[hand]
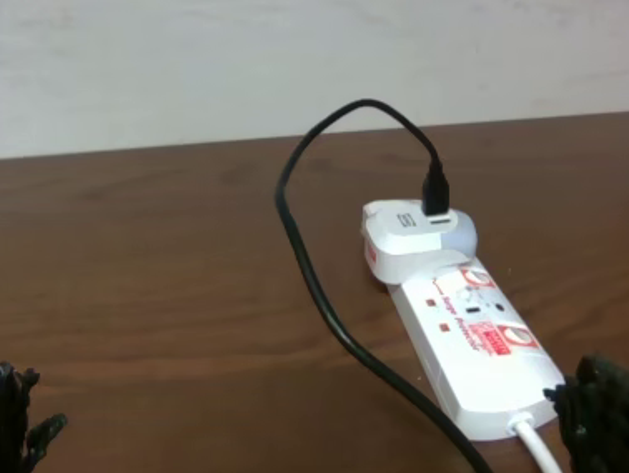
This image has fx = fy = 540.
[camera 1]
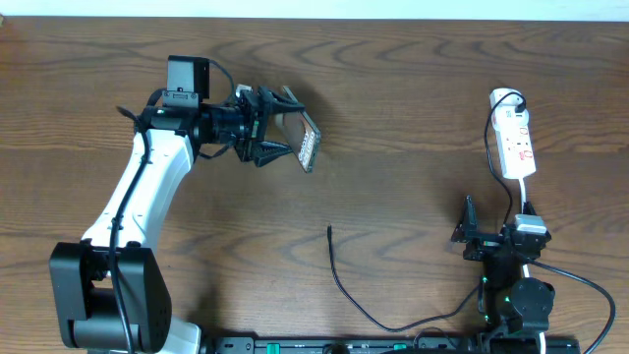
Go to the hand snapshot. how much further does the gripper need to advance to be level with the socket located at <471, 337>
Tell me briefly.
The socket located at <471, 337>: 6.7 inches.

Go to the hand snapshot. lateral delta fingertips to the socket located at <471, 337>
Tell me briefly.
4.0 inches to the right, more or less.

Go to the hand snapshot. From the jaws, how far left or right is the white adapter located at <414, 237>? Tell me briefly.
About 3.2 inches to the right.

